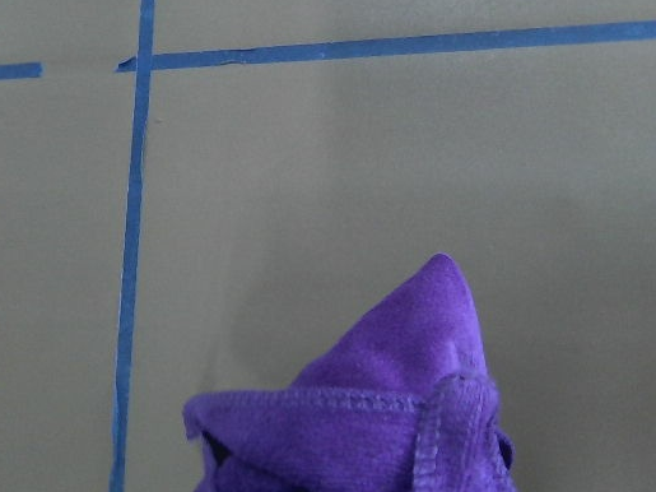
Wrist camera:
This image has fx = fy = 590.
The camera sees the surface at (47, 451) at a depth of 35.7cm.
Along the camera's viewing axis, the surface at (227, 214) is 34.9cm out.
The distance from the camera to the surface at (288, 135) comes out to 34.7cm.
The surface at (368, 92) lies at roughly 33.9cm from the camera.
